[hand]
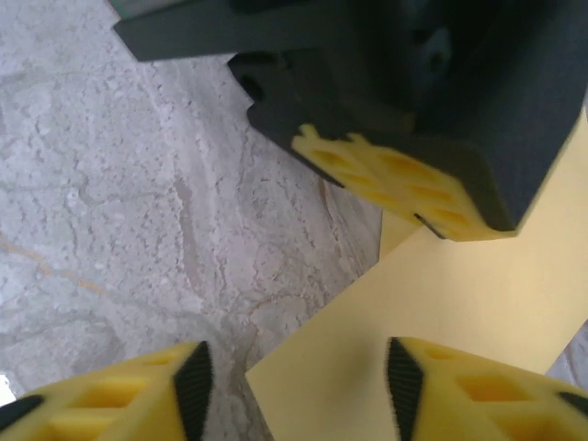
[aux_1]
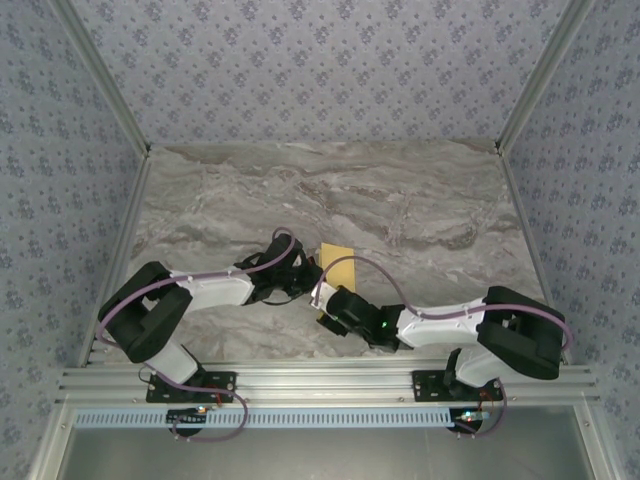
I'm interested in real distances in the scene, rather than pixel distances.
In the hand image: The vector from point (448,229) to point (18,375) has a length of 12.9 centimetres.
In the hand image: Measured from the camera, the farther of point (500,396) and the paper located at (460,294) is the paper located at (460,294).
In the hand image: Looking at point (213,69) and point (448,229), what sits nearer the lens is point (448,229).
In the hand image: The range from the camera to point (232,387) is 11.9 centimetres.
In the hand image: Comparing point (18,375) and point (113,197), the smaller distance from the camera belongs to point (18,375).
